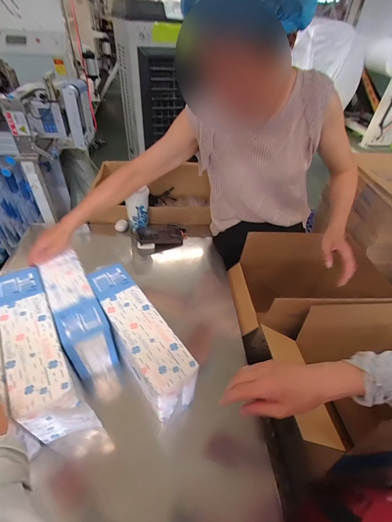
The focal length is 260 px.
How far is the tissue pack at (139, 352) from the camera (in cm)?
58.8
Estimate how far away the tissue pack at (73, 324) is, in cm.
66.5
